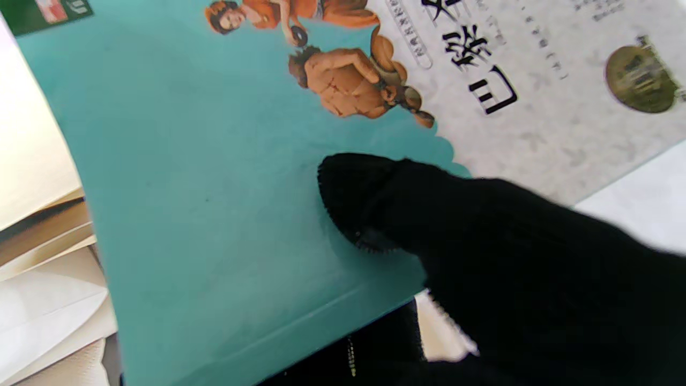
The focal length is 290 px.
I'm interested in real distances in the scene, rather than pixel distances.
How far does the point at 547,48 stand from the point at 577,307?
11.5 centimetres

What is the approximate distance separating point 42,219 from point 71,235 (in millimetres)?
40

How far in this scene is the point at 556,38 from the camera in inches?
4.67

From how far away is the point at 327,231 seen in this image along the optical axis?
101mm

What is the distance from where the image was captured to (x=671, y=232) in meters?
0.460

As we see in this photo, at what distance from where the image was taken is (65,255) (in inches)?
16.57

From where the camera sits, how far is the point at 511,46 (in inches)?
4.62

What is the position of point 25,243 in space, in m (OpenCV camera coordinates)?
(-0.412, 0.069, 0.386)

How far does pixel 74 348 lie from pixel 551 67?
618 mm

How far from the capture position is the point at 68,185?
12.36 inches

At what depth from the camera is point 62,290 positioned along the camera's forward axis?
416mm

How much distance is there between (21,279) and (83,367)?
0.155m

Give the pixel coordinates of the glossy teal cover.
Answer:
[214,187]

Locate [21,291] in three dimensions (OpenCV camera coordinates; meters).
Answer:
(-0.437, 0.139, 0.403)

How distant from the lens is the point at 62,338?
0.408 metres
